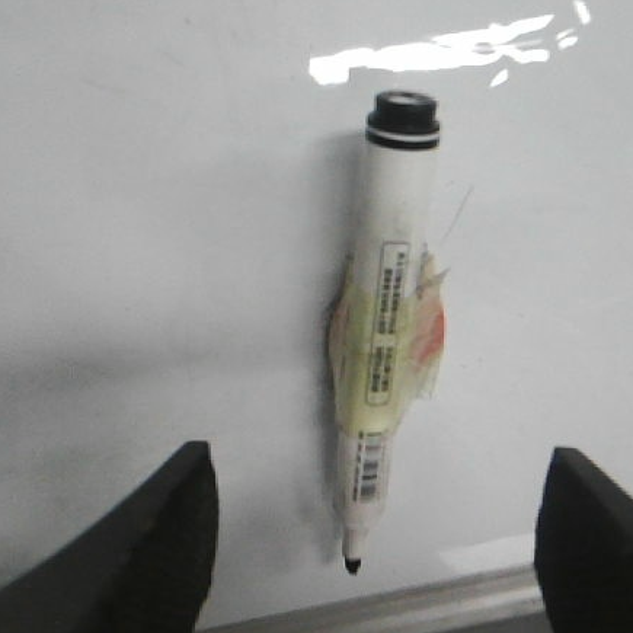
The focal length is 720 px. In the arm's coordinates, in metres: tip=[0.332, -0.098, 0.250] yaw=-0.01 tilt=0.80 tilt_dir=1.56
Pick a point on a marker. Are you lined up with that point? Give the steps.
Marker: pixel (373, 335)
Going straight down, the gripper lands at: (366, 555)
Gap right in the image ≈ -0.001 m
Gap up in the image ≈ 0.041 m
Image right, in the arm's axes = (cos(yaw), sin(yaw)) = (cos(-0.01), sin(-0.01)) = (1.000, -0.010)
Image up, in the arm's axes = (-sin(yaw), cos(yaw)) = (0.010, 1.000)
Move = gap right × image right + gap up × image up = -0.001 × (1.000, -0.010) + 0.041 × (0.010, 1.000) = (-0.001, 0.041) m
Target = tip + move = (0.332, -0.098) + (-0.001, 0.041) = (0.331, -0.057) m
Length of the move = √((-0.001)² + 0.041²) = 0.041 m
Lined up (within 0.02 m)? 0.041 ≥ 0.02, so no
